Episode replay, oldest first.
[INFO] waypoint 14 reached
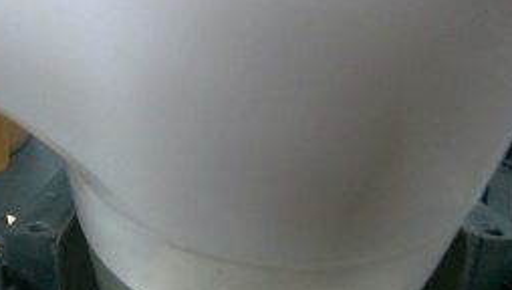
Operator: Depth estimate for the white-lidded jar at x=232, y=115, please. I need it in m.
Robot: Approximately 0.044 metres
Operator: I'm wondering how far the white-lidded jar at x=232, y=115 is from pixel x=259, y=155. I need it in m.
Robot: Approximately 0.006 metres
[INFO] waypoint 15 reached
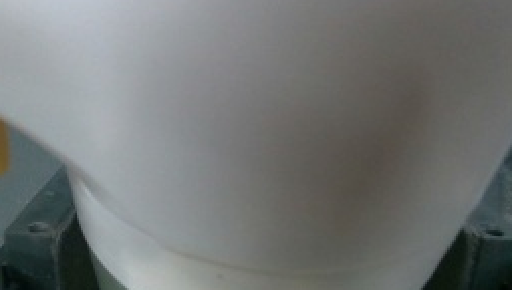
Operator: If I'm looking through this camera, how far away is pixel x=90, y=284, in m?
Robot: Approximately 0.080 metres
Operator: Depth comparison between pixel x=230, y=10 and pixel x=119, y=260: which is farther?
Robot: Pixel x=119, y=260
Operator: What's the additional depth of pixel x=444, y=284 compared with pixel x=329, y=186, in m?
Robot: Approximately 0.033 metres
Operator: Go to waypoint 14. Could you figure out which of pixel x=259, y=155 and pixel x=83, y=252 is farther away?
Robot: Pixel x=83, y=252
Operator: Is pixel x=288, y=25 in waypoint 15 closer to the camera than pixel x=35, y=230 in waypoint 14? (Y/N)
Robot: Y
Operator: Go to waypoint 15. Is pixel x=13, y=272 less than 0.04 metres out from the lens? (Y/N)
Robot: N
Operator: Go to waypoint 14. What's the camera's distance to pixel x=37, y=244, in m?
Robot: Approximately 0.067 metres
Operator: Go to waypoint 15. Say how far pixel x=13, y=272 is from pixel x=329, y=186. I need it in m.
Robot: Approximately 0.054 metres
